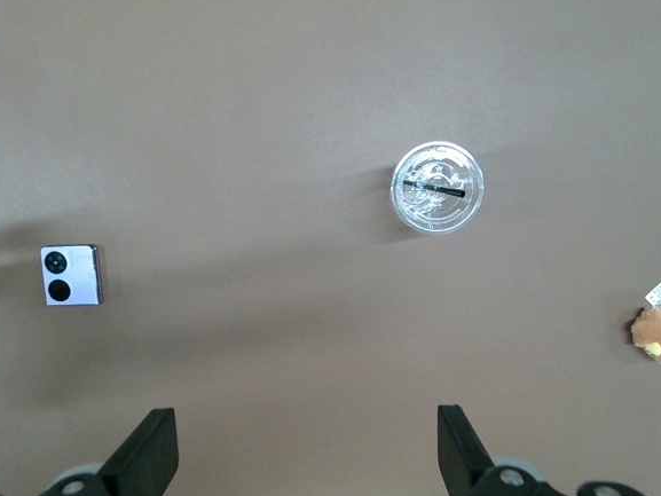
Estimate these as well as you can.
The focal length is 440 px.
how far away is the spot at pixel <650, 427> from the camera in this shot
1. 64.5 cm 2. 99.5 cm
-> 1
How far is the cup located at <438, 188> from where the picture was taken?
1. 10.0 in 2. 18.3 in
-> 2
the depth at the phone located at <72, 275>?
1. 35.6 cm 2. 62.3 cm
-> 2
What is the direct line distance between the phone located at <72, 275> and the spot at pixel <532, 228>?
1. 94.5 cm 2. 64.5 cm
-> 2
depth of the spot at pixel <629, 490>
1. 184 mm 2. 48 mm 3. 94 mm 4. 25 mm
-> 3
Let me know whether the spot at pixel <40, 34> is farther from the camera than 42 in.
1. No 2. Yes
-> 1
